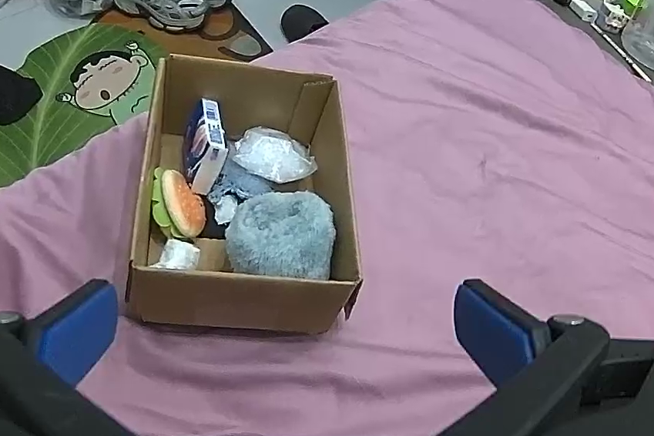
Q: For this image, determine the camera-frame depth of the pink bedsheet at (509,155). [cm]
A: 58.5 cm
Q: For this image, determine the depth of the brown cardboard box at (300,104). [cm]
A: 49.9 cm
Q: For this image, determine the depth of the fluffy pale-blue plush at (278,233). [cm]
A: 38.7 cm
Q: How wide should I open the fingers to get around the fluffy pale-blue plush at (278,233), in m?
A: 0.076 m
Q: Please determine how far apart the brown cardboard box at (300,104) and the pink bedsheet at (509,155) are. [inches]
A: 9.7 in
